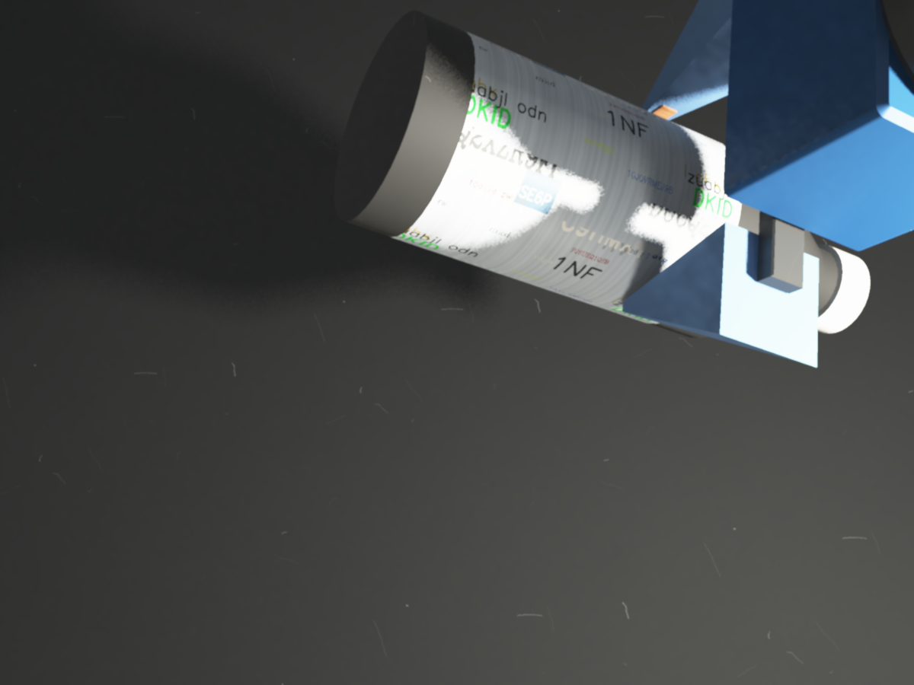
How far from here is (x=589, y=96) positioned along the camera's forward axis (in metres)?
0.304

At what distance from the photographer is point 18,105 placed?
2.211 feet

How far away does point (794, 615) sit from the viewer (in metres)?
0.548

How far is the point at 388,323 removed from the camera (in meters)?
0.614

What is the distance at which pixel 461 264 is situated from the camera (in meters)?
0.629

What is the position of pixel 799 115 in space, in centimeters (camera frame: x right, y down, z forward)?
(7.9, -5.3, 23.7)

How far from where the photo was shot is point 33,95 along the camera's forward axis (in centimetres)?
67.7

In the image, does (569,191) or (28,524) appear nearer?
(569,191)

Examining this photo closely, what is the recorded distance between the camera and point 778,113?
24.5cm

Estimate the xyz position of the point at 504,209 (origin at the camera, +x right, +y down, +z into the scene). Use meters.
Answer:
(0.014, -0.038, 0.291)

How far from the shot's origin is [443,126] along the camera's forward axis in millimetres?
276

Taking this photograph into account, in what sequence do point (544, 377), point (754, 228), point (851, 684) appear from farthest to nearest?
1. point (544, 377)
2. point (851, 684)
3. point (754, 228)

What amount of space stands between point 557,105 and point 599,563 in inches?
12.95

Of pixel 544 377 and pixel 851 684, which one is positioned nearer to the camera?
pixel 851 684

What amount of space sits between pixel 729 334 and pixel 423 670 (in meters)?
0.341

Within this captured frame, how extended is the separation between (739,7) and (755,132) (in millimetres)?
43

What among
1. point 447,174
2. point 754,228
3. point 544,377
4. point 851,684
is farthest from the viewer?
point 544,377

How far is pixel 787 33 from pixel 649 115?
0.234 ft

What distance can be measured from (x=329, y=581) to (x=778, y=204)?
371mm

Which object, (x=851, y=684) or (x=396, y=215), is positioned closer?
(x=396, y=215)

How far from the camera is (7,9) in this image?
27.75 inches

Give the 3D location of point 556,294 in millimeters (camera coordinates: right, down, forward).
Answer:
(60, -29, 621)

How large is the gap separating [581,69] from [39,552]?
0.450m
